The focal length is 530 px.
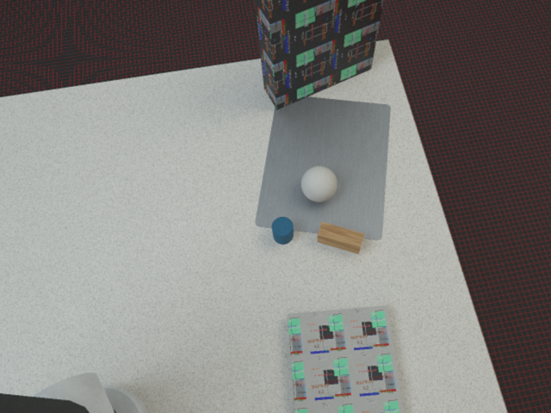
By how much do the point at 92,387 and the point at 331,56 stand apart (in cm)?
60.1

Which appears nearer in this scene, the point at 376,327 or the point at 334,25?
the point at 376,327

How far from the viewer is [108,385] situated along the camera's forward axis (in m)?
0.73

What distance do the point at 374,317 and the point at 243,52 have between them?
4.817 ft

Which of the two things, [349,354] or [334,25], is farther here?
[334,25]

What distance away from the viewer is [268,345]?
2.516ft

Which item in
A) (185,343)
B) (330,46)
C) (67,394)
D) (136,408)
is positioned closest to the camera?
(67,394)

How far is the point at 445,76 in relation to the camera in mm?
1910

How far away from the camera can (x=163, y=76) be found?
0.97m

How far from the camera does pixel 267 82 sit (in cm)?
90.6

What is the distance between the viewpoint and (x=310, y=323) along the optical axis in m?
0.76

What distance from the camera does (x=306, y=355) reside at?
0.74m

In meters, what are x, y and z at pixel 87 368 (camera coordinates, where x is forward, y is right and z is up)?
(0.767, -0.266, -0.230)

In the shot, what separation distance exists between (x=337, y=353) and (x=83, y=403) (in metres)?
0.33

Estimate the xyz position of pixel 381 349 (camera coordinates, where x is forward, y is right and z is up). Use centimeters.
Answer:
(73.5, 14.8, -20.0)

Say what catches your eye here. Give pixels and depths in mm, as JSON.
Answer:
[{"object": "block", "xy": [340, 237], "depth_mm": 796}, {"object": "ball", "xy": [318, 184], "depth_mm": 808}, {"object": "cylinder", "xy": [282, 231], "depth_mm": 798}]

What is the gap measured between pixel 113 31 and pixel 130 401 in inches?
66.81

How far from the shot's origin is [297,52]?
822 mm
